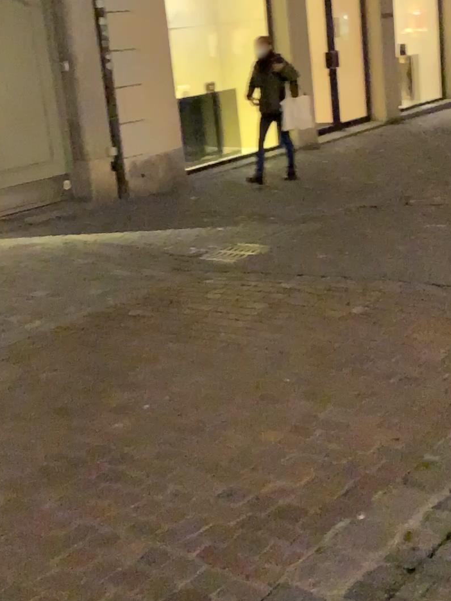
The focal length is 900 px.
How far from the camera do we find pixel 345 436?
3.26m

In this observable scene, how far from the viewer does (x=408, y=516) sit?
269 centimetres

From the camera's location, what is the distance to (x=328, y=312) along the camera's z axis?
460 cm

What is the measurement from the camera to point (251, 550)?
2.57 m

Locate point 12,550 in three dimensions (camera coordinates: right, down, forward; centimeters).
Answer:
(-62, 73, 267)

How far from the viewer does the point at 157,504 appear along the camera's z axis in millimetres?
2869

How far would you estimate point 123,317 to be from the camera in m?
4.96

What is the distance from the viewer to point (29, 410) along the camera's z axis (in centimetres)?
375

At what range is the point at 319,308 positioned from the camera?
468 cm

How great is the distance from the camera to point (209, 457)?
3166 millimetres
